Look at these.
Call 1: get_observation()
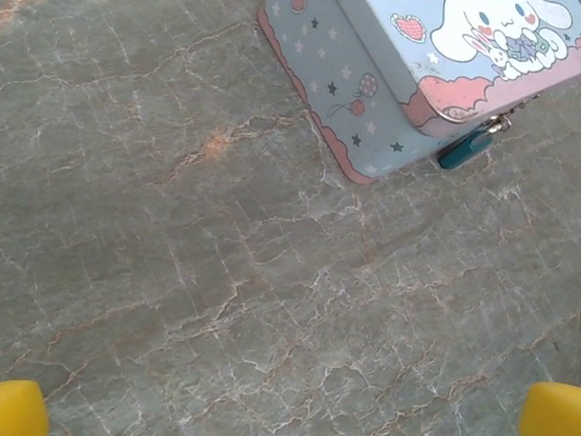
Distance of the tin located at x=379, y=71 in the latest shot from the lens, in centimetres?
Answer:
Somewhere near 22.3 cm.
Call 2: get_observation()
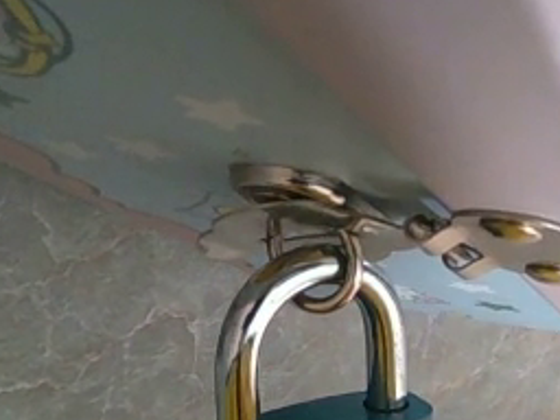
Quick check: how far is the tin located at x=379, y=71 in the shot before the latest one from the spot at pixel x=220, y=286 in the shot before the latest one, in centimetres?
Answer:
Straight line: 12.3 cm.
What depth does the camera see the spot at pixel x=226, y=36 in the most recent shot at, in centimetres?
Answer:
Its depth is about 5.4 cm.
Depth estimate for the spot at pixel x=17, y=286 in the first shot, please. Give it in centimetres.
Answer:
It's roughly 18.1 cm from the lens.
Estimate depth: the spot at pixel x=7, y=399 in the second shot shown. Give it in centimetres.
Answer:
I'd estimate 15.2 cm.
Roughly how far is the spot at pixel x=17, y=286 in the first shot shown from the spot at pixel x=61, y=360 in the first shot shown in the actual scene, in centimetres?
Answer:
Approximately 3.4 cm.
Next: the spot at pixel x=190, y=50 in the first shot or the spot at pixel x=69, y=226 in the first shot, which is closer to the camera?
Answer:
The spot at pixel x=69, y=226 in the first shot is nearer the lens.
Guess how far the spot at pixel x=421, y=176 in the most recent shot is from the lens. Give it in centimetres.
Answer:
I'd say 6.5 cm.
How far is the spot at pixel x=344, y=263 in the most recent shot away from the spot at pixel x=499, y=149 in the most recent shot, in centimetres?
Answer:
Looks like 2.6 cm.
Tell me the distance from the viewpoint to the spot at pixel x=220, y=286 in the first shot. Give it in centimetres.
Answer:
The depth is 21.7 cm.
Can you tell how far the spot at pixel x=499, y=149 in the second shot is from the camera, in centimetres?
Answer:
Its depth is about 5.7 cm.
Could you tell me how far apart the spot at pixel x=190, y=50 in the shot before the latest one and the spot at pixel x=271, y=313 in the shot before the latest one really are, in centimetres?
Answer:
Around 14.6 cm, point to point.
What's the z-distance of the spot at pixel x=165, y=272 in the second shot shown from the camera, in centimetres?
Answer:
Roughly 17.7 cm from the viewpoint.
